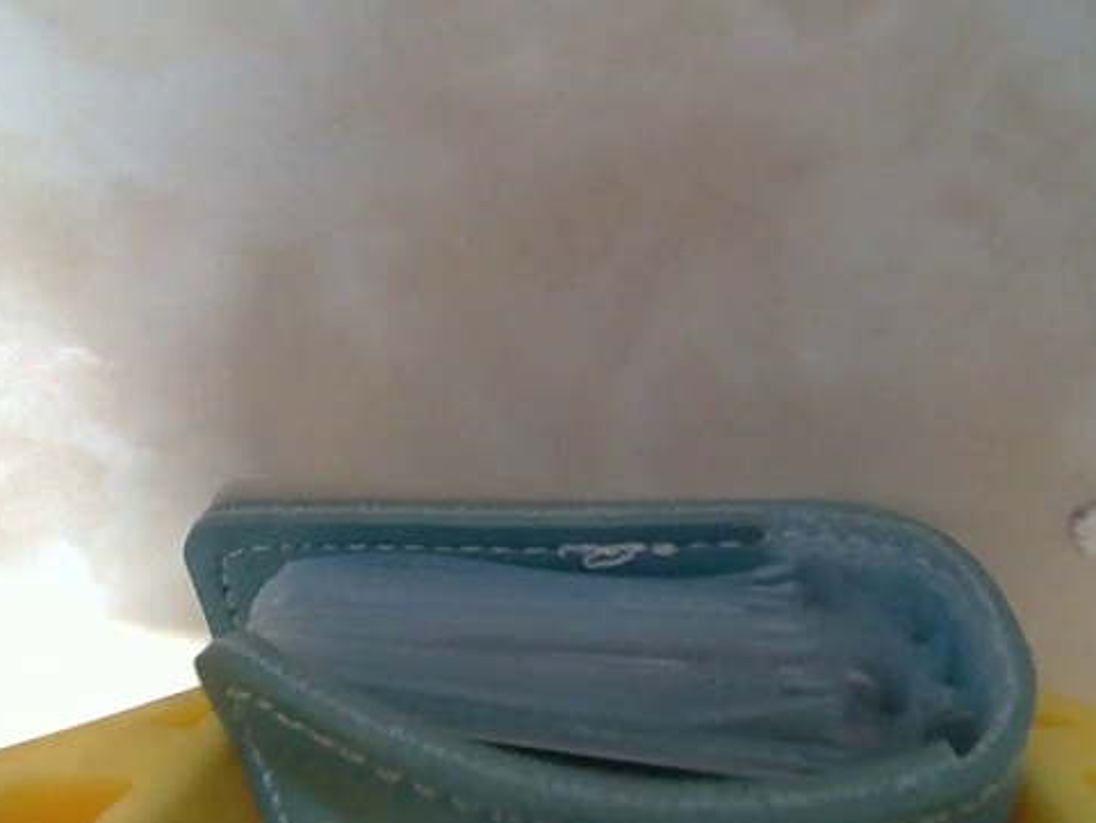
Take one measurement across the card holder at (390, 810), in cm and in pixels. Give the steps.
Physical size ≈ 6.8 cm
Edges: (215, 707), (1031, 707)
Size in pixels = 1031 - 215 = 816 px
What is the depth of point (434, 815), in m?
0.064
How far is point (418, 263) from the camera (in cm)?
7.6
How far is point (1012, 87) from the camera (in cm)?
6.4
